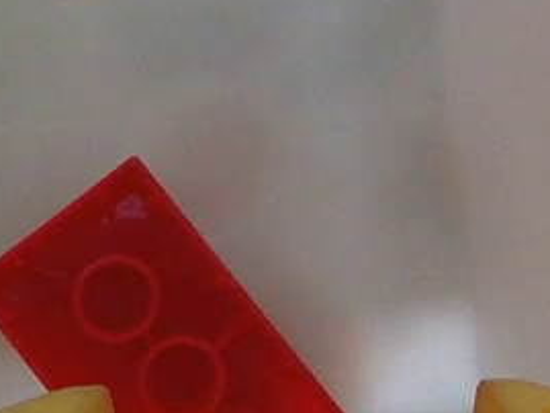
- depth reading for pixel (512,64) (cm): 13
- pixel (418,43) camera range (cm): 16
- the red three-stud brick at (180,397) camera distance (cm): 13
- measured depth of pixel (456,313) (cm): 16
- pixel (379,315) depth (cm): 15
- far object pixel (250,187) vs pixel (5,330): pixel (250,187)
- distance from the red three-stud brick at (180,397) to pixel (5,330) (cm): 3
